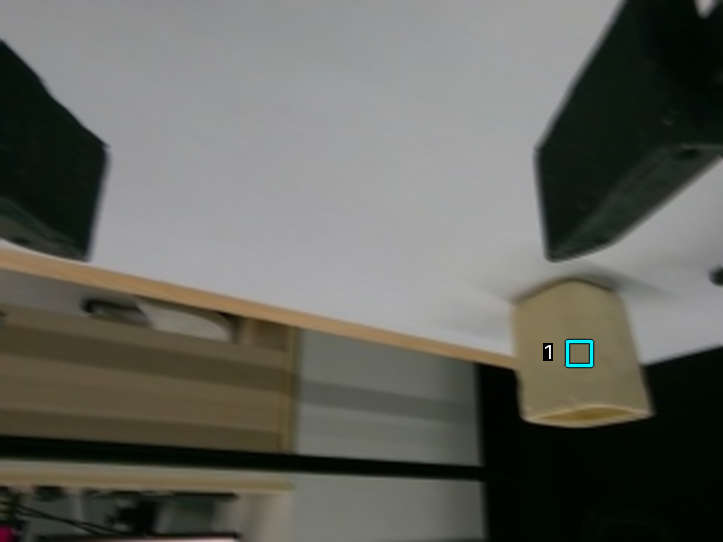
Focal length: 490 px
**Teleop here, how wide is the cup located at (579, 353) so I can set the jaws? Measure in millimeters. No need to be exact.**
97

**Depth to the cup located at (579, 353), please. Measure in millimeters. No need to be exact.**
385

